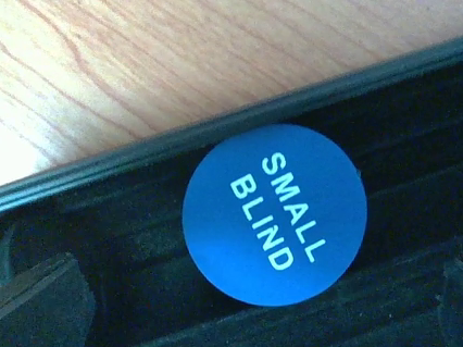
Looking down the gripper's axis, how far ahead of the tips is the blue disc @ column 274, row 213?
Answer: 2 cm along the approach axis.
